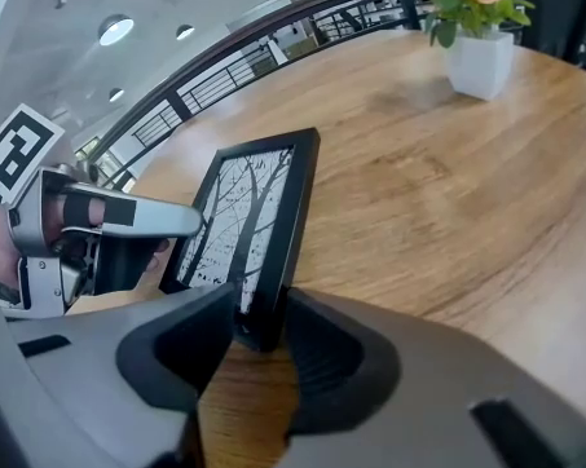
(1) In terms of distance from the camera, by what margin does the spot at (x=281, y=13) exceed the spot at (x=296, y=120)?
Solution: 22.0cm
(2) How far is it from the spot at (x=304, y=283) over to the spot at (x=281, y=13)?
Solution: 96.2cm
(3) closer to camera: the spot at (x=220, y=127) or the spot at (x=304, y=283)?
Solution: The spot at (x=304, y=283)
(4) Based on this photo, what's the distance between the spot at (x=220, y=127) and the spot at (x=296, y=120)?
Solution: 23.4cm
